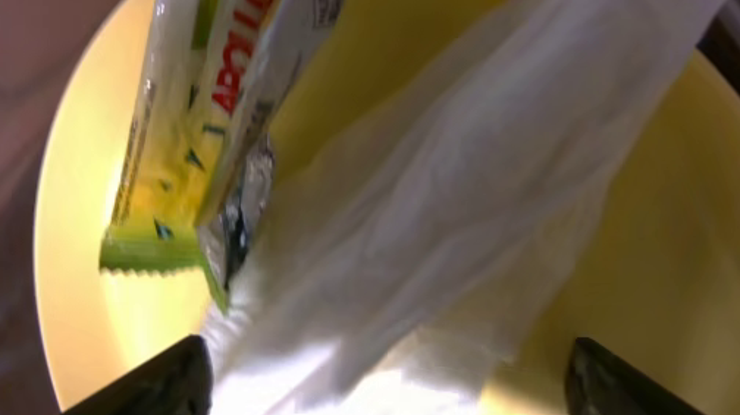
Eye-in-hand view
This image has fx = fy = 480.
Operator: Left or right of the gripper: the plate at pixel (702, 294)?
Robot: right
